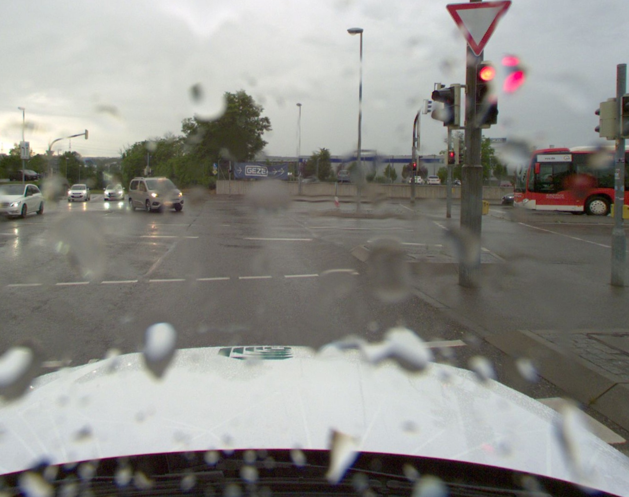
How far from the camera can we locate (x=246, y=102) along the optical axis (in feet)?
154

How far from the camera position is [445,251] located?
9.15m

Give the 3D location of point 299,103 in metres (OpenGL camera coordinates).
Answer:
(-1.36, 12.19, -37.39)

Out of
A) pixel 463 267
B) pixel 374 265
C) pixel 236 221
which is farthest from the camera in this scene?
pixel 236 221

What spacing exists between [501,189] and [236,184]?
2334cm

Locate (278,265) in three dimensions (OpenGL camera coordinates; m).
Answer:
(-0.67, -0.28, -8.02)

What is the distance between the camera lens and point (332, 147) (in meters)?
20.1

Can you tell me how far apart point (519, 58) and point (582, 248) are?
21.1 ft

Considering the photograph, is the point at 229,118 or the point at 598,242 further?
the point at 229,118

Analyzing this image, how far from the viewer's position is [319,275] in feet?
24.0

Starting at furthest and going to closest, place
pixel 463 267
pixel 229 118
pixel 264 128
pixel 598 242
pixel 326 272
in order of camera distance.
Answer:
1. pixel 264 128
2. pixel 229 118
3. pixel 326 272
4. pixel 463 267
5. pixel 598 242

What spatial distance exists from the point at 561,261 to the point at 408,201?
2353 centimetres

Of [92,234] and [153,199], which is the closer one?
[92,234]

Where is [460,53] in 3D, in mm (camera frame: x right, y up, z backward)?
(2047, 2742, -6403)

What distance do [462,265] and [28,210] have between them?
19.7 meters

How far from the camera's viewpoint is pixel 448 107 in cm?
642

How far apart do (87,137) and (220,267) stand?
1488 inches

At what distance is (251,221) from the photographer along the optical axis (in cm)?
1635

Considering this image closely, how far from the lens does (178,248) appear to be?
10.0 metres

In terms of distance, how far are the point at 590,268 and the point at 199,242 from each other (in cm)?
788

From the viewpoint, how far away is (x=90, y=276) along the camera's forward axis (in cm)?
693

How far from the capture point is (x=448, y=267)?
7967mm

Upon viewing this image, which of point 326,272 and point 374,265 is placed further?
point 374,265
